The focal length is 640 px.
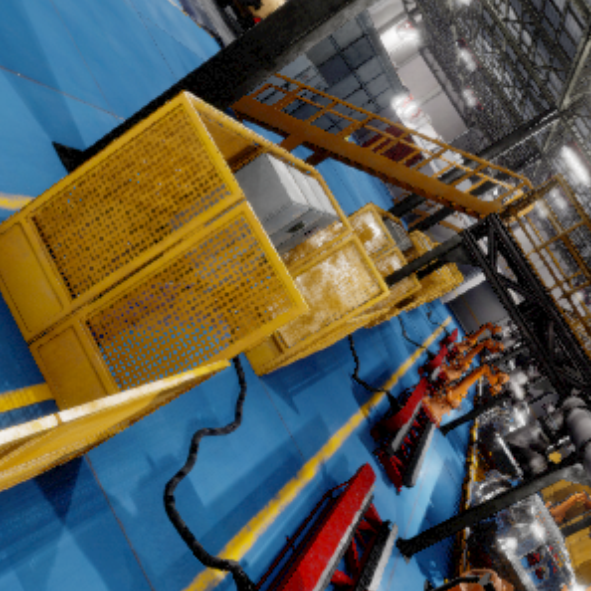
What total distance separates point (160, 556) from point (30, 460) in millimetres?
1927

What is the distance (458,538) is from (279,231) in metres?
9.16

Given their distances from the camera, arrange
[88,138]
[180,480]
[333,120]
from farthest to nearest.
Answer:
1. [333,120]
2. [88,138]
3. [180,480]

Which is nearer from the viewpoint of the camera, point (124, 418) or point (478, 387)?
point (124, 418)

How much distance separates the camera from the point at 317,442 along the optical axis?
9.77 metres

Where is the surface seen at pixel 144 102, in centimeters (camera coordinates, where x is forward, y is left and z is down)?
(1123, 263, -342)

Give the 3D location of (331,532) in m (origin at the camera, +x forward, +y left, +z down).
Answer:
(7.05, -0.41, 2.57)

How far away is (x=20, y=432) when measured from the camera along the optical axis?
9.24ft

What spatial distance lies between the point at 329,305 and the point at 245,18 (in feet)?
56.9

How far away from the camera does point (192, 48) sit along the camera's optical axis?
55.1ft

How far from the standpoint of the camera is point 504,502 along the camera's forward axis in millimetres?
9847

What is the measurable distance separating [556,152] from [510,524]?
22.1 metres

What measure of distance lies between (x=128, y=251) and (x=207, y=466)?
2701 millimetres

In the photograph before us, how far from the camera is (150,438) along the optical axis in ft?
20.5

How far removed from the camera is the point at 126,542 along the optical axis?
5.25 metres

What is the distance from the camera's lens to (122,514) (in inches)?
212

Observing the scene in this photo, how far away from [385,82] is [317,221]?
19954 millimetres

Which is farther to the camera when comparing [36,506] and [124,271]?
[124,271]

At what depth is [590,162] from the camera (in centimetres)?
1996

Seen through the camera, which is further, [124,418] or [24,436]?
[124,418]

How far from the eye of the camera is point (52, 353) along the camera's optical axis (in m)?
5.43

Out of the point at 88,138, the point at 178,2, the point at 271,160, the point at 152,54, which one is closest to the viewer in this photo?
the point at 271,160

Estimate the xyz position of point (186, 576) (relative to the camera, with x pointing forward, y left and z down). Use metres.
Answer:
(5.64, 0.92, 2.39)
